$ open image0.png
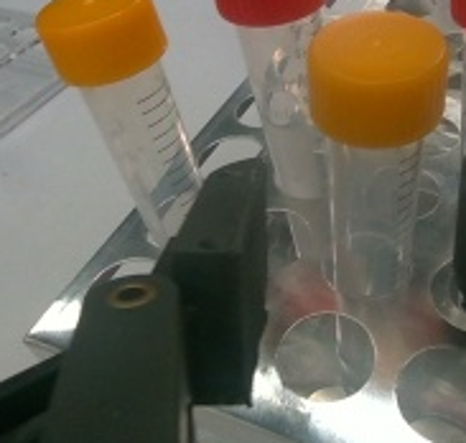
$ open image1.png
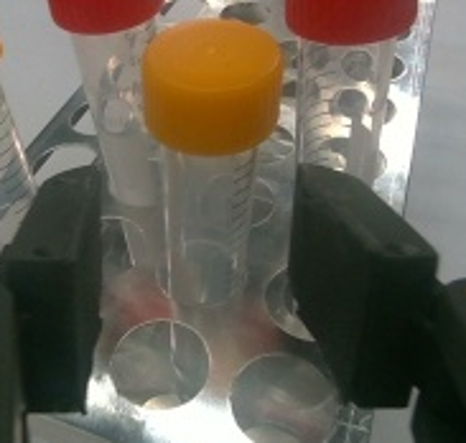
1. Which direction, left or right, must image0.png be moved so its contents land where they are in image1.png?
left
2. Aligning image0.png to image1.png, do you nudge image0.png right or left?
left
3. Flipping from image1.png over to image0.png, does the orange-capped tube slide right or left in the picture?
right
